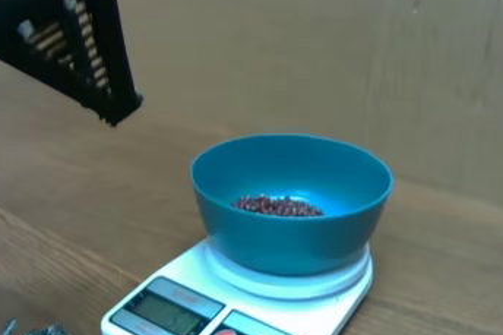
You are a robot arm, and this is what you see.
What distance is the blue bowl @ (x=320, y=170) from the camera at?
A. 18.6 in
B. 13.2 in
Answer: A. 18.6 in
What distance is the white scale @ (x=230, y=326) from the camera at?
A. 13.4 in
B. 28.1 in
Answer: A. 13.4 in
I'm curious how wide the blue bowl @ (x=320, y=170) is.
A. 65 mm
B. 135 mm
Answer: B. 135 mm
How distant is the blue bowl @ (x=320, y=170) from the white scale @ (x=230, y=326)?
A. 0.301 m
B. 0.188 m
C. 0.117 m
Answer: B. 0.188 m
